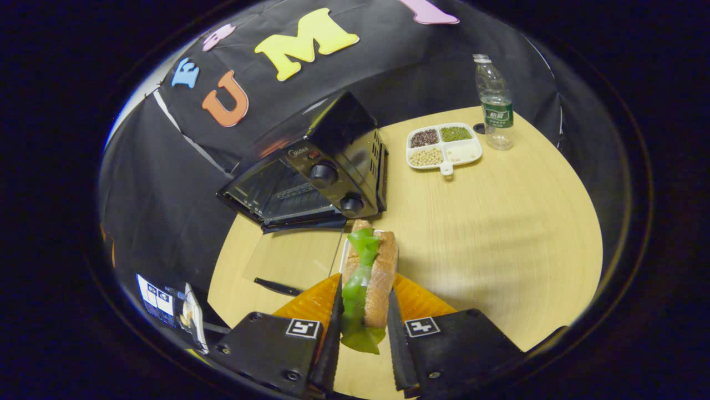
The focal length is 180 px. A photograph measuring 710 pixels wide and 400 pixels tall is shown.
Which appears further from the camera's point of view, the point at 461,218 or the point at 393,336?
the point at 461,218

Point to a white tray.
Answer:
[346, 251]

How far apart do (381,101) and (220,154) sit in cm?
107.6

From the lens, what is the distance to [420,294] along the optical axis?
0.10 m

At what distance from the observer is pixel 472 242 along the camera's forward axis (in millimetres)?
199

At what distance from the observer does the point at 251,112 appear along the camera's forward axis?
0.62m

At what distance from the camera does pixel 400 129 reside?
18.51 inches

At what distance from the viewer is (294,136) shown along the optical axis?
0.667 ft

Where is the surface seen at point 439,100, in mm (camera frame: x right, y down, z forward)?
(276, -394, 460)

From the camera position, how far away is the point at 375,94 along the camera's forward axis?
50.6 cm

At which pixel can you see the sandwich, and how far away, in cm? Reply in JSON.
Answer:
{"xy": [370, 269], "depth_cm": 11.5}

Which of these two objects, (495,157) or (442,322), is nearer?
(442,322)

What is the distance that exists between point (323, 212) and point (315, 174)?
0.448ft

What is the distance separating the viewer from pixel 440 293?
0.595 ft

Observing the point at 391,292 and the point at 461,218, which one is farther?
the point at 461,218

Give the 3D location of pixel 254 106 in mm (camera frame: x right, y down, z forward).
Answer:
(-468, -498, 598)

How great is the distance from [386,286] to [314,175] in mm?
168

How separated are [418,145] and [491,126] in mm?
174

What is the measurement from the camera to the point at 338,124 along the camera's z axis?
0.24m
